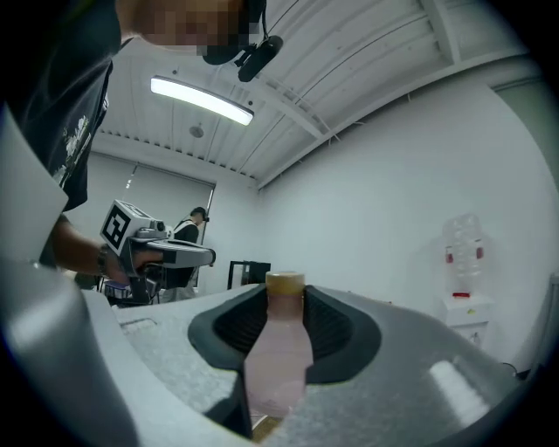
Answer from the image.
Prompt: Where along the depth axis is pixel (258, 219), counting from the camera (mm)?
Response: 3296 mm

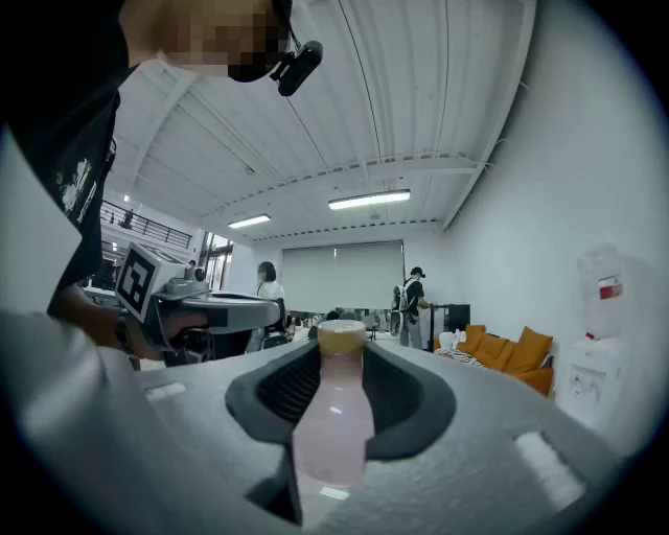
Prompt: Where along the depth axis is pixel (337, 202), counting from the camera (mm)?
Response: 2409 mm

